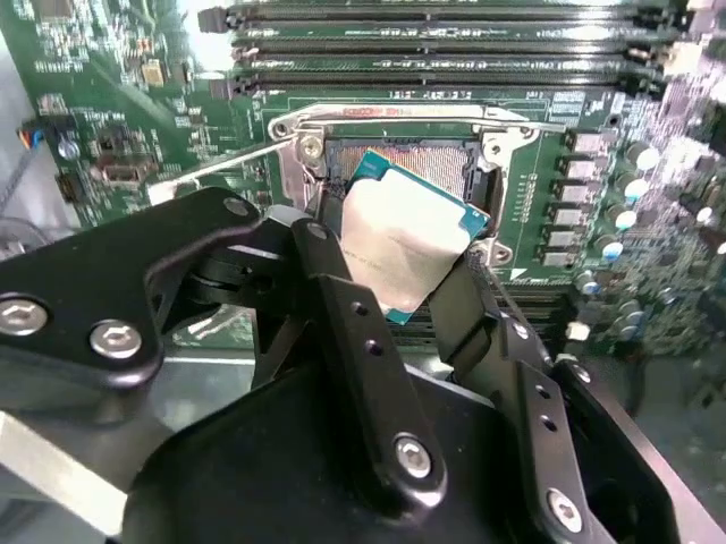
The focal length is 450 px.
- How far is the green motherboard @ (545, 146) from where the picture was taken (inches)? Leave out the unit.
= 6.8
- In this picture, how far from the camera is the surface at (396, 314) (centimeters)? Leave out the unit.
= 16.7
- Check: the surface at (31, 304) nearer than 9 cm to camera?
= Yes
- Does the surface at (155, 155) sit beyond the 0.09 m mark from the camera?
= Yes
